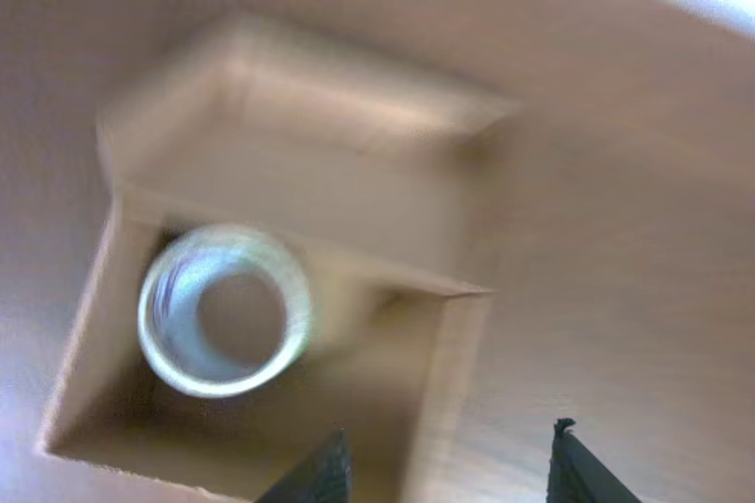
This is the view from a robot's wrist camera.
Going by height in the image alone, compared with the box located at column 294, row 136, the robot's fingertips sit lower.
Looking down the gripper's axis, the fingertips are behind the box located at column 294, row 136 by 12.3in.
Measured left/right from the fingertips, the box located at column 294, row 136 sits 4.8in left.
